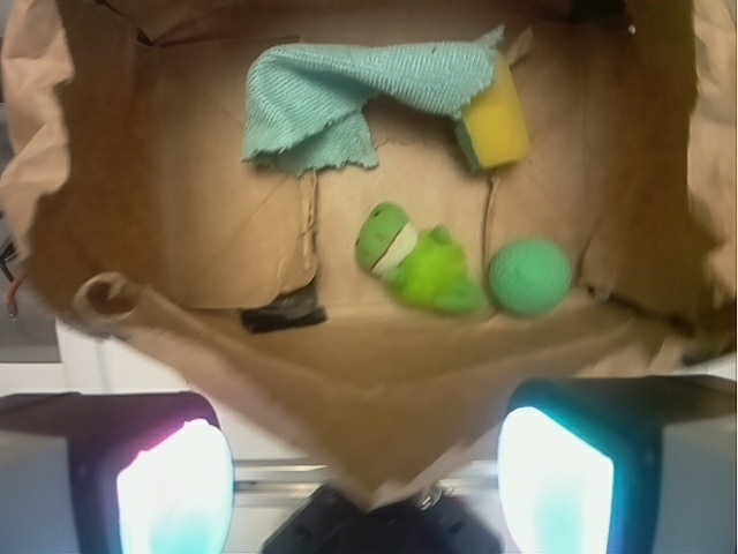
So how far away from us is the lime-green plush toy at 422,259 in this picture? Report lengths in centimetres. 21.1 cm
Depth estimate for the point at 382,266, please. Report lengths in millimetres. 213 mm
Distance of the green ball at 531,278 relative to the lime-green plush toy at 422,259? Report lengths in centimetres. 5.9 cm
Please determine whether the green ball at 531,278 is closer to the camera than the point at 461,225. Yes
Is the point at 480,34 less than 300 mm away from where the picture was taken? Yes
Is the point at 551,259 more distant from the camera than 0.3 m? No
